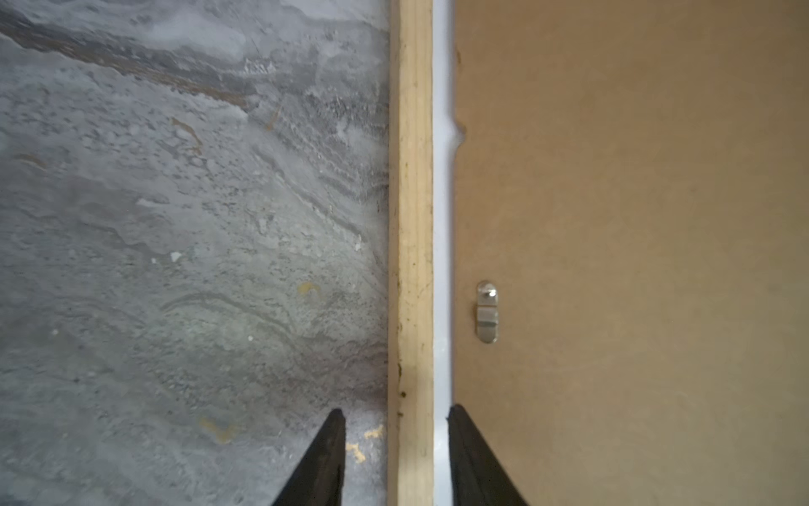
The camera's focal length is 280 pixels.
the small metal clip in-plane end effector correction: 1.7 inches right, then 0.6 inches up
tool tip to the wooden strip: 2.0 inches
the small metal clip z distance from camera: 5.3 inches
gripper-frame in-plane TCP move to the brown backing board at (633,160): 4.6 inches right, then 2.6 inches up
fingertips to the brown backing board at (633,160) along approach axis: 3.1 inches
